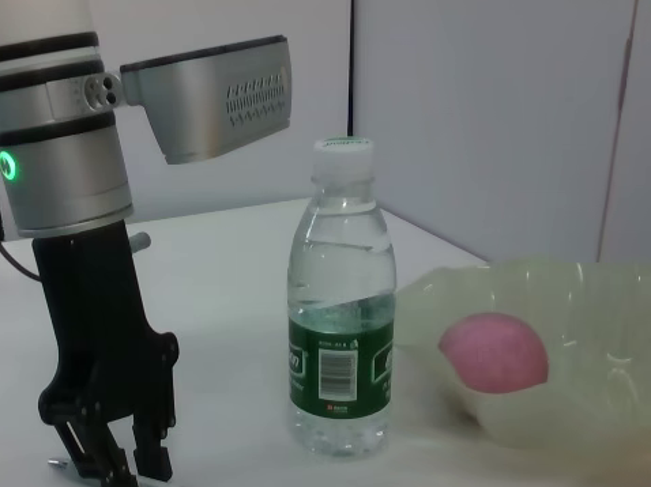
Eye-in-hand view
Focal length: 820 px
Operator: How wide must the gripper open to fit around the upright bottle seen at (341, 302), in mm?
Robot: about 57 mm
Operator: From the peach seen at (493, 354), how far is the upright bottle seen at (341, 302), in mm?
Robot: about 111 mm
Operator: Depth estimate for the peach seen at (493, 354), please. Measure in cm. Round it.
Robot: about 49 cm
